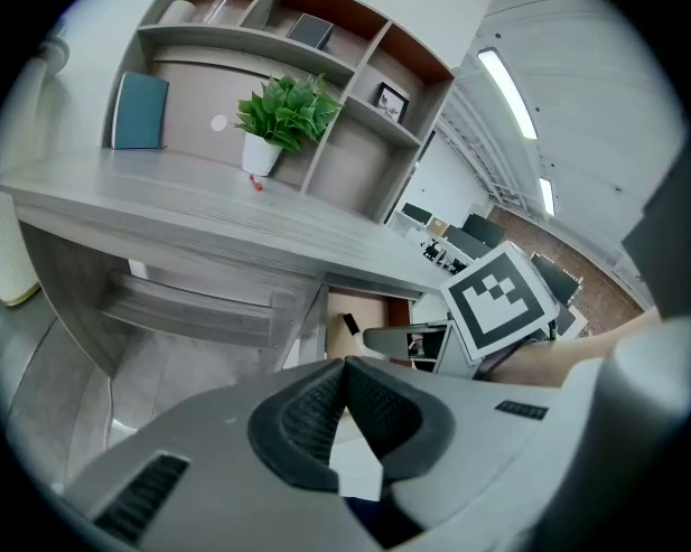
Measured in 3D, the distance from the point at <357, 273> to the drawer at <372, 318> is 18.2 cm.
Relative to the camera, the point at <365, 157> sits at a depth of 48.5 cm.
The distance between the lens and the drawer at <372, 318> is 32.8 cm.
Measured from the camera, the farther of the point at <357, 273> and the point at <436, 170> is the point at <436, 170>.
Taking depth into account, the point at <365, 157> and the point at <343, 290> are 45.9 cm apart.
